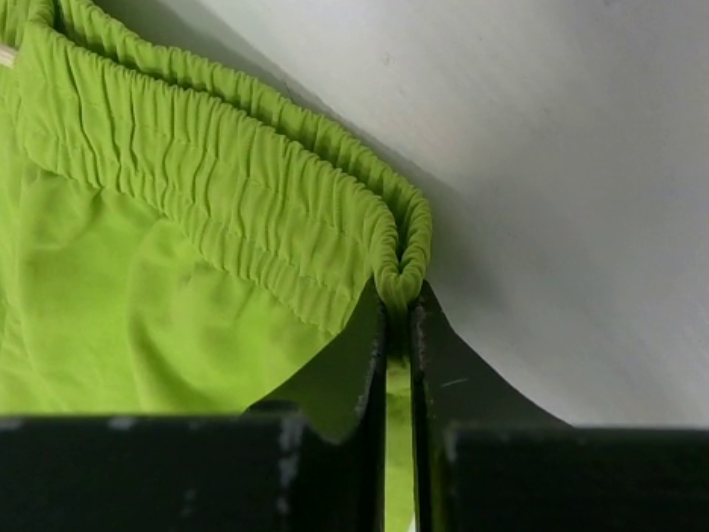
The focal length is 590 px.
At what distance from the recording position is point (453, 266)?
5.66 inches

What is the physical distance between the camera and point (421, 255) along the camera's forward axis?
0.431 feet

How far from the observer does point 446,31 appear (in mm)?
122

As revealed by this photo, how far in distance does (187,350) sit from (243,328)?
1.05 inches

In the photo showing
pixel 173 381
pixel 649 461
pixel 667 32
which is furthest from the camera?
pixel 173 381

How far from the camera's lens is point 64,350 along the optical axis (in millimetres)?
246

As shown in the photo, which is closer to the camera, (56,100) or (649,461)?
(649,461)

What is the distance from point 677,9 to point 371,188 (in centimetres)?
7.3

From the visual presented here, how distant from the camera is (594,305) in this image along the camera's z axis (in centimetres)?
12.2

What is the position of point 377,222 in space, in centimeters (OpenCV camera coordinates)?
(0.6, -1.0, 14.0)

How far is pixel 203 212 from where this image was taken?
6.88 inches

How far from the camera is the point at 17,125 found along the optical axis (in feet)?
0.634

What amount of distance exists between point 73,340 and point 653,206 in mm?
217

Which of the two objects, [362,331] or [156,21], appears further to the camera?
[156,21]

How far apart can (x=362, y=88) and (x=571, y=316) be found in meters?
0.071

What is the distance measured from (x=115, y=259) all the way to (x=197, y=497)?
0.648 ft

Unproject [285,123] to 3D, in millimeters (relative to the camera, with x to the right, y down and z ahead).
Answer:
(-17, -36, 151)

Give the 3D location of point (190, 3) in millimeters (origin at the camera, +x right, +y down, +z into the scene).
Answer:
(-45, -71, 166)

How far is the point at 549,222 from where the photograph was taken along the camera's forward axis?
12.2cm

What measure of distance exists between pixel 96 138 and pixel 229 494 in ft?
0.579

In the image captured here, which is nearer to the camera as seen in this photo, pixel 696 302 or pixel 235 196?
pixel 696 302

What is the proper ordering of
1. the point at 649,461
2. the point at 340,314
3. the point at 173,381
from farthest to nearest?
1. the point at 173,381
2. the point at 340,314
3. the point at 649,461

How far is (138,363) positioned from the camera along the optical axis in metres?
0.211
